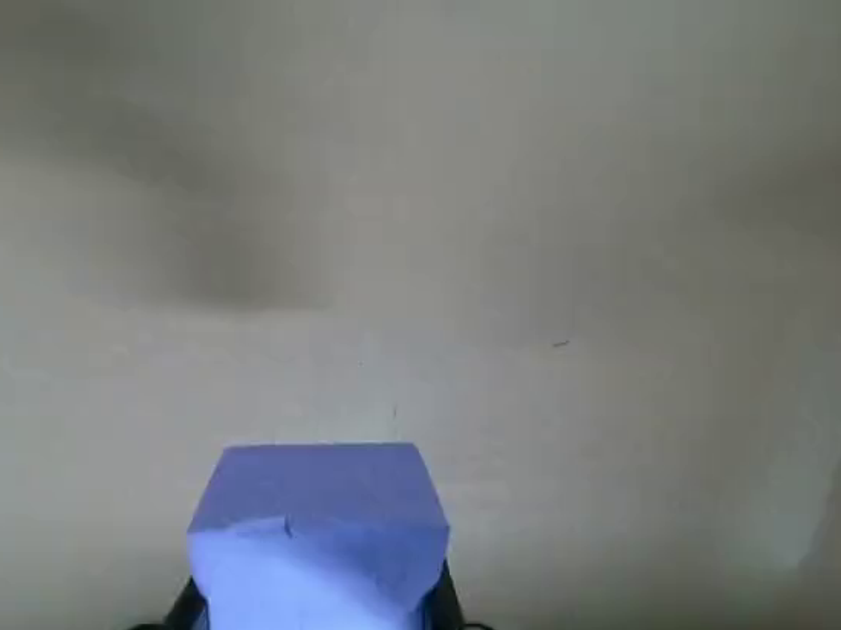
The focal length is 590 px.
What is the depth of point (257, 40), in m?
0.278
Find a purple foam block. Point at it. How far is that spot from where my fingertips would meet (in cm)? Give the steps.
Where the fingertips would meet: pixel (327, 577), depth ≈ 15.6 cm
Purple foam block: pixel (318, 542), depth ≈ 12.8 cm
Ahead = object depth − fingertip depth = 12.8 − 15.6 = -2.8 cm
Right of the fingertips ≈ 0.0 cm
Down from the fingertips ≈ -1.7 cm
Straight-line distance = √(ahead² + right² + down²) = √((-2.8)² + 0.0² + (-1.7)²) = 3.3 cm
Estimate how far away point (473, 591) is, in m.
0.373
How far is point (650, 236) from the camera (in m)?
0.336
